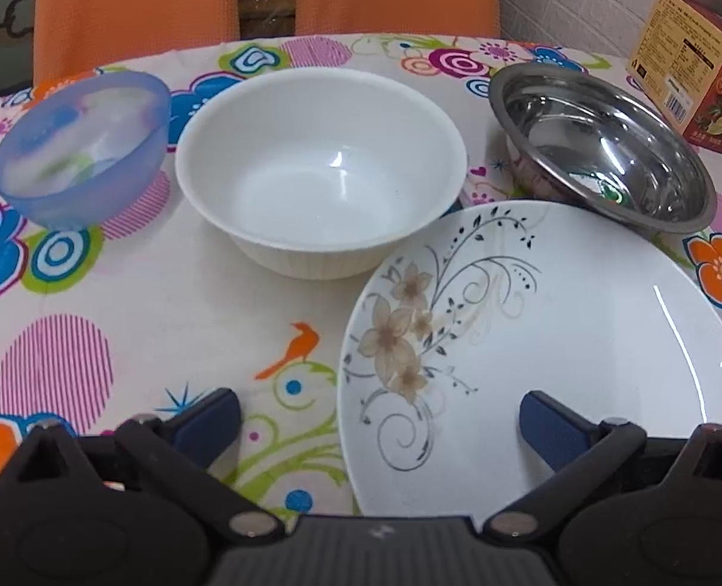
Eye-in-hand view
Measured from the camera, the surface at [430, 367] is 16.3 cm away.
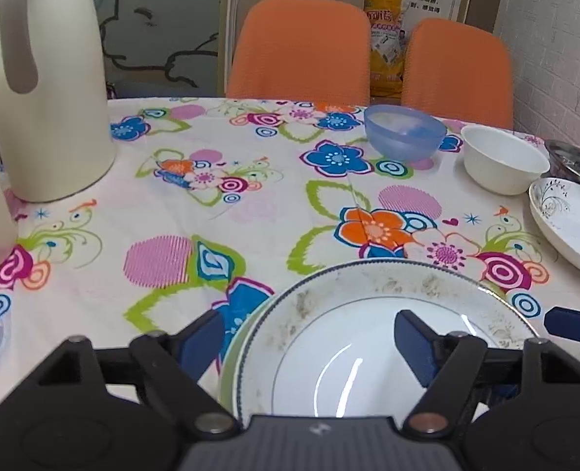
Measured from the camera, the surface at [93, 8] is 26.1 cm away.
